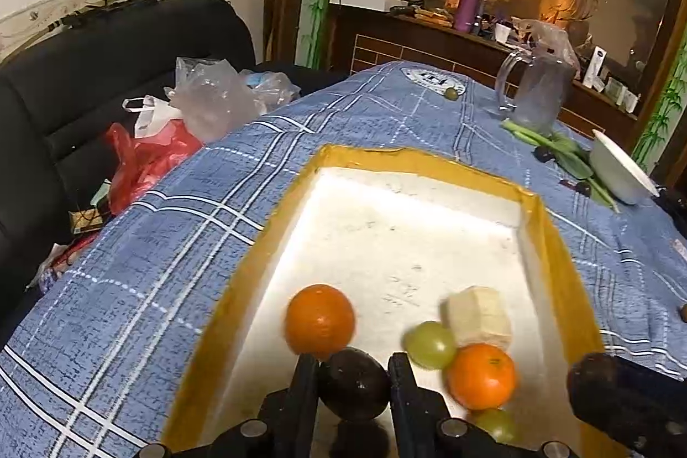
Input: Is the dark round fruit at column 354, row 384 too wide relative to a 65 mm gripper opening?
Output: no
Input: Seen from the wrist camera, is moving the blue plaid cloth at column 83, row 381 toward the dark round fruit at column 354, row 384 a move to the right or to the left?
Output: right
